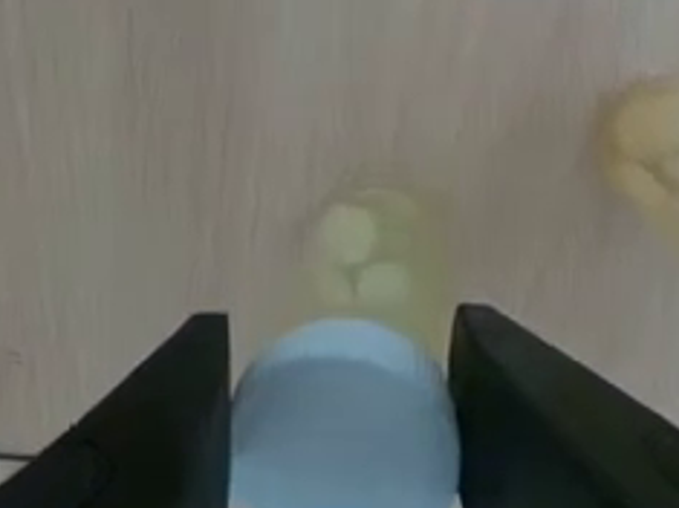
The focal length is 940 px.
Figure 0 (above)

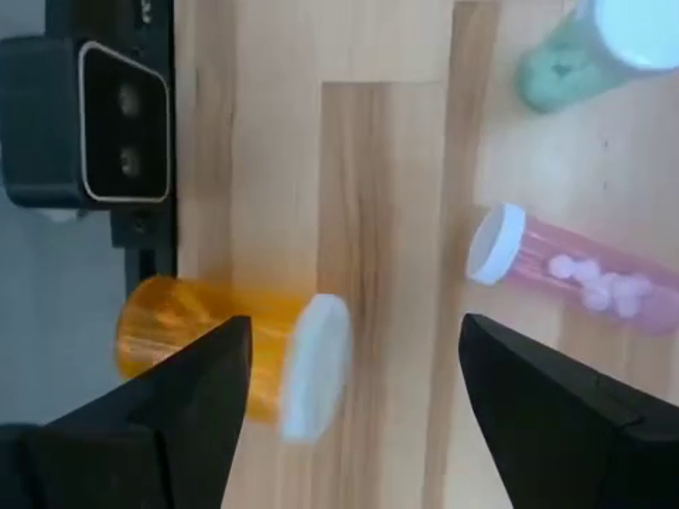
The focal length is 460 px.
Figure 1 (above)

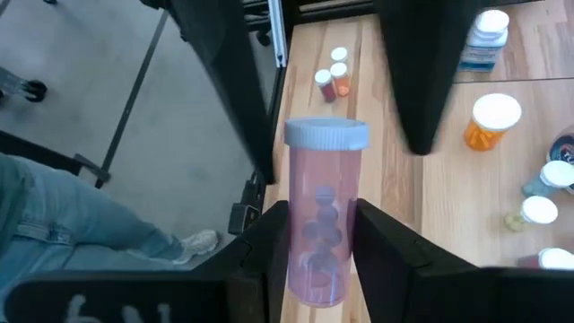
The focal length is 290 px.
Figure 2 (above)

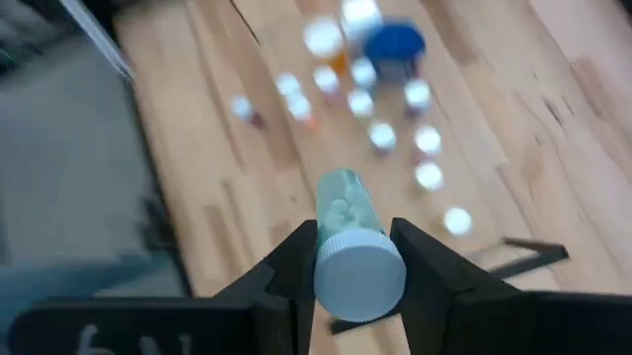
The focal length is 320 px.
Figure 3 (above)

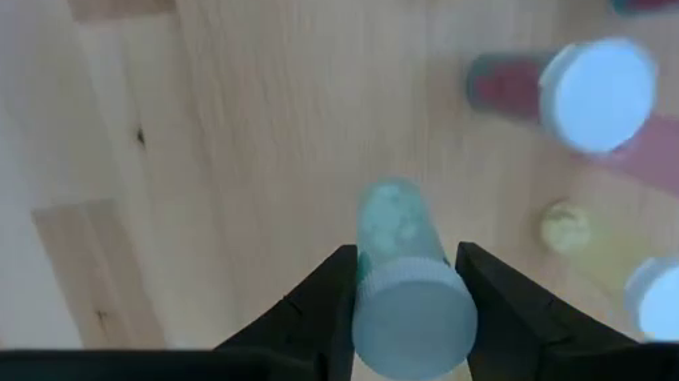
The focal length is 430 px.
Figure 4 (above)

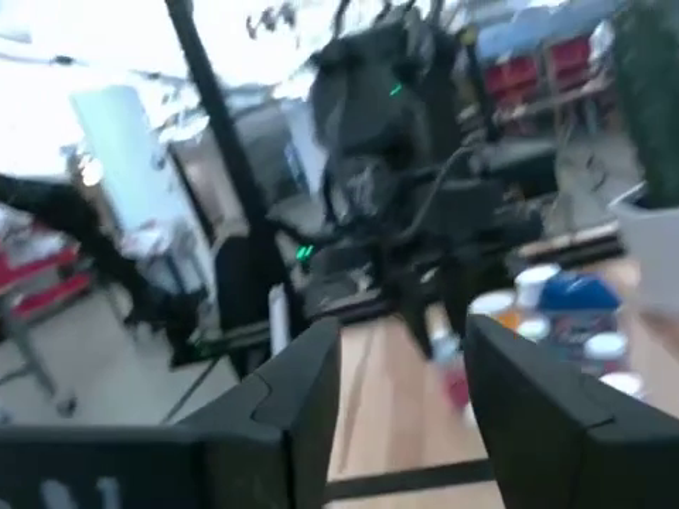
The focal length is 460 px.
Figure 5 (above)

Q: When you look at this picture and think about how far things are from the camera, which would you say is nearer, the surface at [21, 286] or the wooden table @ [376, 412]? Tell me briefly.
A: The wooden table @ [376, 412] is closer.
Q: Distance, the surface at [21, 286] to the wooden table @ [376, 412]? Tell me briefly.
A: They're about 411.9 centimetres apart.
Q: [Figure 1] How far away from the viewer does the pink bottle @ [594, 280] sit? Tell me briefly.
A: That's 15.4 centimetres.
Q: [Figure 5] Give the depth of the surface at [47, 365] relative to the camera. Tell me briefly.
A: About 362.1 centimetres.
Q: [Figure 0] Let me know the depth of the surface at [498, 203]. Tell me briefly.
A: I'd say 16.2 centimetres.
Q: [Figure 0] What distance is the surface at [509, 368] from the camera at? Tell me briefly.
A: It's 9.0 centimetres away.
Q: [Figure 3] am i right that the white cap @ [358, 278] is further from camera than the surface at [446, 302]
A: yes
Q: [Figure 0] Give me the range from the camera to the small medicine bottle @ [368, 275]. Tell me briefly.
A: 16.5 centimetres or so.
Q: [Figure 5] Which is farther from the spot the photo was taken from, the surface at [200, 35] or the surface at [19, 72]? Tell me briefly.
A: The more distant is the surface at [19, 72].
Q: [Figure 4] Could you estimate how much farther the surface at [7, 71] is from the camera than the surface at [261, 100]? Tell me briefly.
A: Around 2.7 centimetres, I think.
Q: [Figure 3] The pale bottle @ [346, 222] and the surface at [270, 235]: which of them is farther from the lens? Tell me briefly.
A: The surface at [270, 235] sits farther back.
